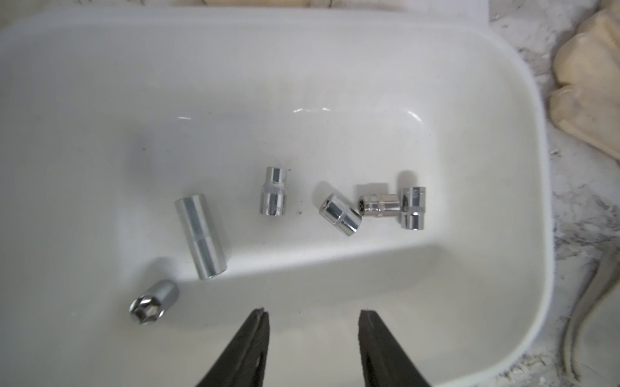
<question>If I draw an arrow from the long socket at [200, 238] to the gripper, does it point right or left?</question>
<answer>Right.</answer>
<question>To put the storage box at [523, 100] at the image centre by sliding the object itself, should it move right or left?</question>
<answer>Left.</answer>
